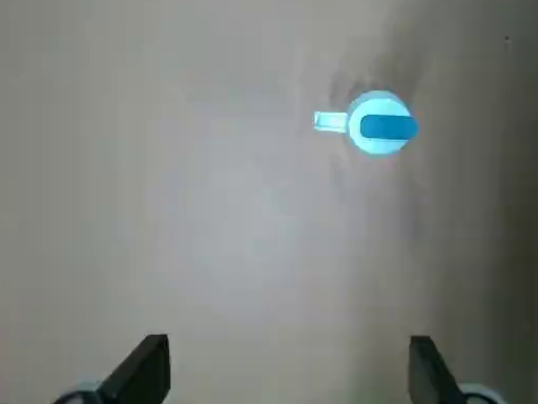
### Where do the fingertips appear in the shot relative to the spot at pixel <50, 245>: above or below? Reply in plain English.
The fingertips appear below the spot at pixel <50, 245> in the shot.

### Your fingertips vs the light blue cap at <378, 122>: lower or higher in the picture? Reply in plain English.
The fingertips are lower in the picture.

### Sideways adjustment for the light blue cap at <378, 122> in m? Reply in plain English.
To line the gripper up with the light blue cap at <378, 122>, it needs to move 0.07 m to the right.

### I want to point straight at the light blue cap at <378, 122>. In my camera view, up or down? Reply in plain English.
From the wrist cam's viewpoint, getting the tool on the light blue cap at <378, 122> means going up.

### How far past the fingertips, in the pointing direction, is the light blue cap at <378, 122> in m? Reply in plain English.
Along where the gripper points, the separation between its tips and the light blue cap at <378, 122> is 0.25 m.

